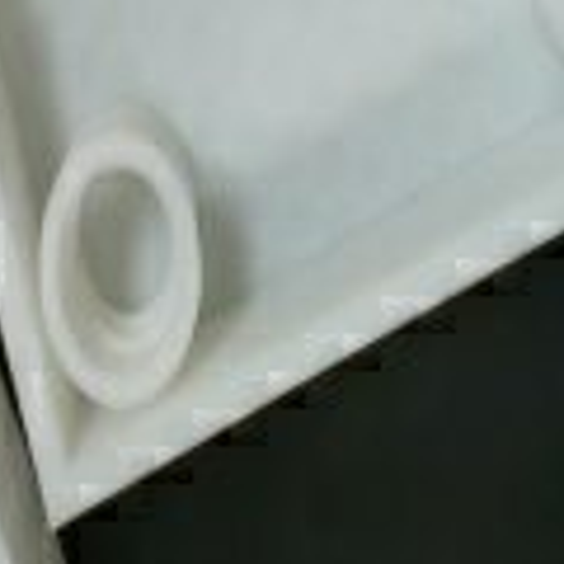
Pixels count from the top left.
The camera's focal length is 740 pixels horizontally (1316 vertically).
> What's the depth of the tabletop at (373,129) in this frame in inches? Round it.
7 inches
> What's the depth of point (256,509) in this frame in inches? Round it.
7 inches
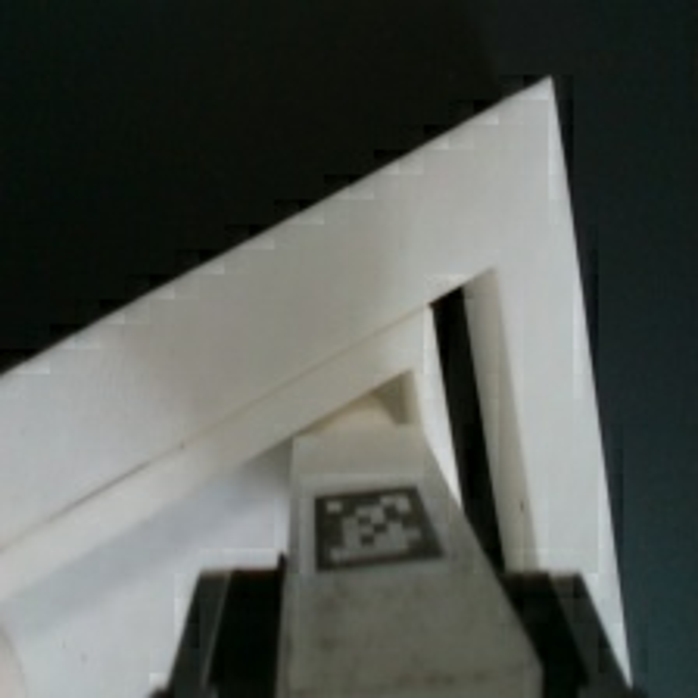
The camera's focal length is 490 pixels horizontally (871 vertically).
> What's the depth of point (422,51) in this frame in inches? Round it.
5 inches
> What's the depth of point (107,310) in this frame in inches? Round it.
5 inches
